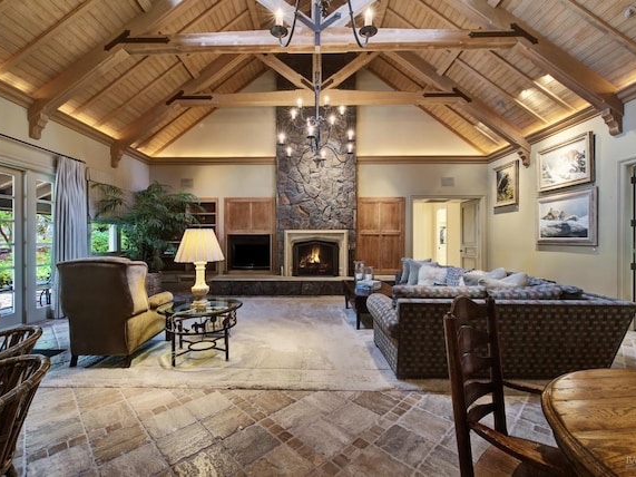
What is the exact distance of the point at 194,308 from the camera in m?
2.97

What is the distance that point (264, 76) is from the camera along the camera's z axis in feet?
22.9

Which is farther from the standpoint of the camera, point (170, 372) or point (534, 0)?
point (534, 0)

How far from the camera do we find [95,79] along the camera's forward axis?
13.3 ft

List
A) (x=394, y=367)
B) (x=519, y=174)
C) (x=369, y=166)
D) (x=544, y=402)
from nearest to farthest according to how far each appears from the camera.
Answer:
(x=544, y=402)
(x=394, y=367)
(x=519, y=174)
(x=369, y=166)

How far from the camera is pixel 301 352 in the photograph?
3135mm

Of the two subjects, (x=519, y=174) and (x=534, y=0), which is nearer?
(x=534, y=0)

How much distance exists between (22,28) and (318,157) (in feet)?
12.1

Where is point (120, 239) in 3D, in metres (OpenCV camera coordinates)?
(-3.89, 0.01, 5.89)

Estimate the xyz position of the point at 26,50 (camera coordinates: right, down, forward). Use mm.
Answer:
(-3402, -2186, 3448)

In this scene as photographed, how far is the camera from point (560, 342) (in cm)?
247

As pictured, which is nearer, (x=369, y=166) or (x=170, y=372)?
(x=170, y=372)

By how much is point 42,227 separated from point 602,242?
25.8 ft

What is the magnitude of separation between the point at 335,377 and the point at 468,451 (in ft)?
5.44

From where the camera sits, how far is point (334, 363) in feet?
9.41

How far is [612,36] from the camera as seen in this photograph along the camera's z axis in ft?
11.5

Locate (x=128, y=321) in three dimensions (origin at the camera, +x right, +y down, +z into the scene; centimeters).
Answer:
(-167, 73, 264)

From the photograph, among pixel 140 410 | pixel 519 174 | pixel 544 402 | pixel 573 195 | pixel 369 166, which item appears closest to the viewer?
pixel 544 402

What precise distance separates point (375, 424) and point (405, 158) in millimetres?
6126

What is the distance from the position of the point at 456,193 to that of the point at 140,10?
6575 mm

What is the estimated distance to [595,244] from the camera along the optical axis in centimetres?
435

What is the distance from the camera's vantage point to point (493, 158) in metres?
6.84

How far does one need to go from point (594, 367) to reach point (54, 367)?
15.1 ft
